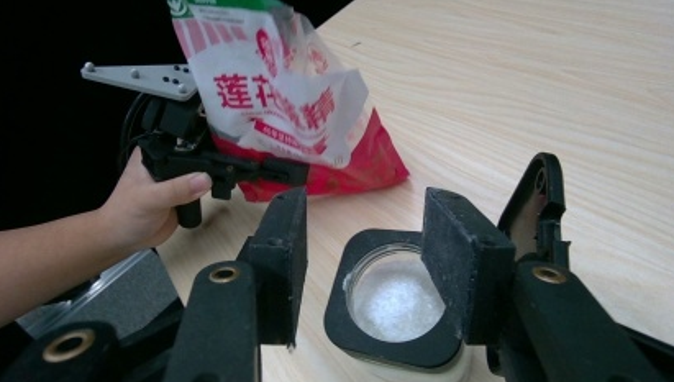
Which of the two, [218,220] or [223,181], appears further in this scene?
[218,220]

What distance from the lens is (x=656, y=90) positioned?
0.31m

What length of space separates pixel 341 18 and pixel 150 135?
0.41 meters

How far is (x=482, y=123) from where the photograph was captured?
13.82 inches

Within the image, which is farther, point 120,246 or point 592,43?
point 592,43

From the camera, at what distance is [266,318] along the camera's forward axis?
7.7cm

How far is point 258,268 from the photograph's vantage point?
0.07 meters

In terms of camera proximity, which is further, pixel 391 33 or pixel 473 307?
pixel 391 33

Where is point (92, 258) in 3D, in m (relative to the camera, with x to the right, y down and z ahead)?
(-0.225, 0.062, 0.323)

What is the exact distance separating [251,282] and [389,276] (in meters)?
0.17

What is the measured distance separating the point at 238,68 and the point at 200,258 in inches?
8.69

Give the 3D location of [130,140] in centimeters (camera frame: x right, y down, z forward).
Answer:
(-17.8, -4.4, 30.4)

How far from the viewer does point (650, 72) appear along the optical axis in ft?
1.06

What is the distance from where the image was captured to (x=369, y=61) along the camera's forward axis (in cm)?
48.0

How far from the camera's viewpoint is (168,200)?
289 mm

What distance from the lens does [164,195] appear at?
287 mm

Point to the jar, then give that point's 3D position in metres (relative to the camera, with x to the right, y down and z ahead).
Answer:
(394,299), at (0.034, 0.064, 0.211)

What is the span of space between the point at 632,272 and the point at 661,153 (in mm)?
109

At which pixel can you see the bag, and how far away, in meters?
(276, 95), 0.232 meters
